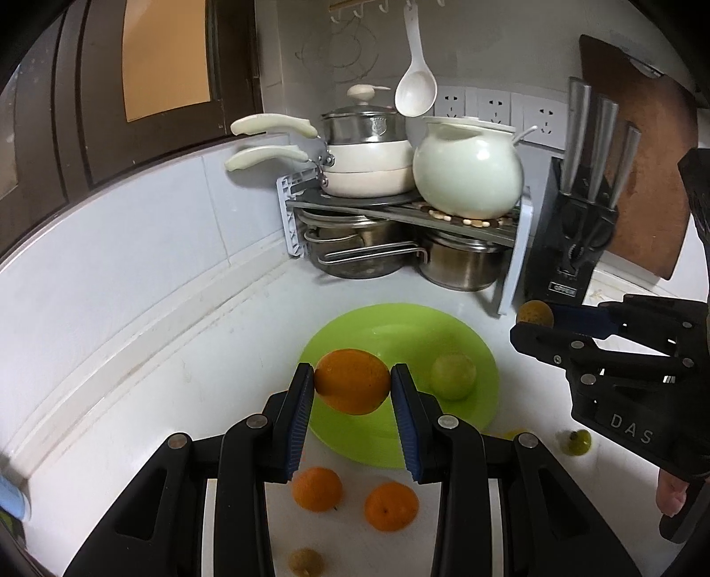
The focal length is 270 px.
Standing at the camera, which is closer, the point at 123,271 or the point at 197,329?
the point at 123,271

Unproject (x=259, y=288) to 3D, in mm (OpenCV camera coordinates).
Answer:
(-159, -21, 455)

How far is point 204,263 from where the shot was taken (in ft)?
1.29

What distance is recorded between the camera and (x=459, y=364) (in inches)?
9.51

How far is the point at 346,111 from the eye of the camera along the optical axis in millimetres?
340

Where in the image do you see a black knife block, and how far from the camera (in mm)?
(577,249), 244 mm

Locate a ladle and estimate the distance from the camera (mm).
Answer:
(415,93), 317 mm

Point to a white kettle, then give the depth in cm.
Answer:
[468, 169], 26.4 cm

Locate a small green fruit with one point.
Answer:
[576, 442]

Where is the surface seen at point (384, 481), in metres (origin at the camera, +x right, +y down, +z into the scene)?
(0.029, 0.157, 0.199)

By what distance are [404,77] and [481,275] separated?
338 millimetres

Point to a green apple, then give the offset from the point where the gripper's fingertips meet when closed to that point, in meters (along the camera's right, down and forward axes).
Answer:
[453,376], offset (0.095, 0.036, 0.107)

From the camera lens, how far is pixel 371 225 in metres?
0.38

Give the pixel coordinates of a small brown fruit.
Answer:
(305, 562)

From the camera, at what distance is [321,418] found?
0.787 ft

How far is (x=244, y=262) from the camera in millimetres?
447

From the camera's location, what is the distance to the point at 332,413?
0.25m

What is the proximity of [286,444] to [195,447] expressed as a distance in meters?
0.03

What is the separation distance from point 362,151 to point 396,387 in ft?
1.16

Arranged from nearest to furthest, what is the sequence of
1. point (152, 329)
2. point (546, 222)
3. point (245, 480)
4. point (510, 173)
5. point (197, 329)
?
point (245, 480) → point (510, 173) → point (546, 222) → point (152, 329) → point (197, 329)

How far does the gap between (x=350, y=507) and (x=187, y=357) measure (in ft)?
0.95

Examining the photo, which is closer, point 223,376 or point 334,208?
point 223,376

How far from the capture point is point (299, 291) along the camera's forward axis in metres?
0.44
